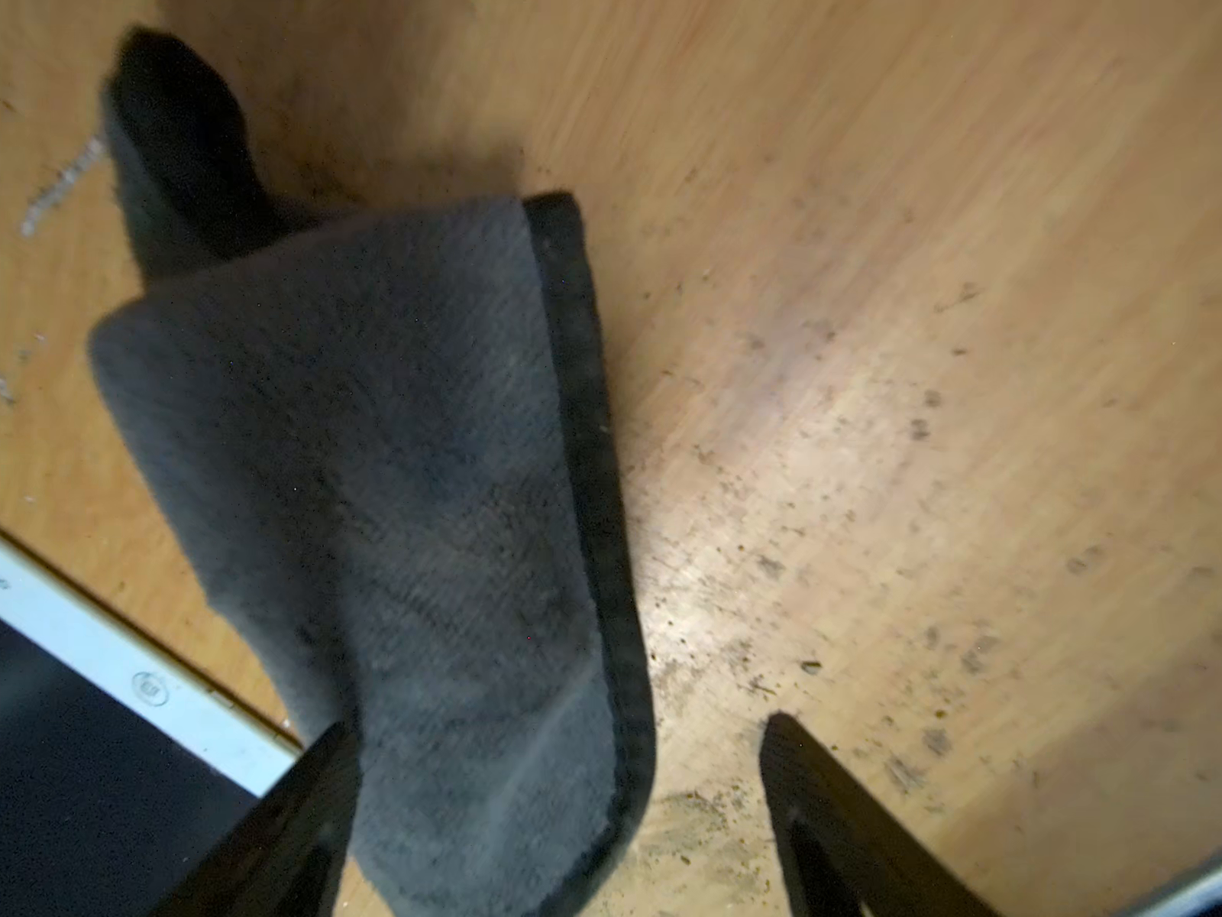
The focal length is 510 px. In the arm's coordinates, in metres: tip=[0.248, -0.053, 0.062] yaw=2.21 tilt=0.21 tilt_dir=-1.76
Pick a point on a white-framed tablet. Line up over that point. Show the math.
White-framed tablet: at (77, 769)
Spot straight below the gripper: (569, 584)
Gap right in the image ~ -0.190 m
Gap up in the image ~ -0.093 m
Image right, in the arm's axes = (cos(yaw), sin(yaw)) = (cos(2.21), sin(2.21)) = (-0.597, 0.803)
Image up, in the arm's axes = (-sin(yaw), cos(yaw)) = (-0.803, -0.597)
Move = gap right * image right + gap up * image up = -0.190 * (-0.597, 0.803) + (-0.093) * (-0.803, -0.597) = (0.188, -0.097) m
New position = tip + move = (0.248, -0.053) + (0.188, -0.097) = (0.436, -0.150) m
Distance to move = sqrt(0.188**2 + (-0.097)**2) = 0.212 m
Lined up already (within 0.02 m)? 0.212 >= 0.02, so no
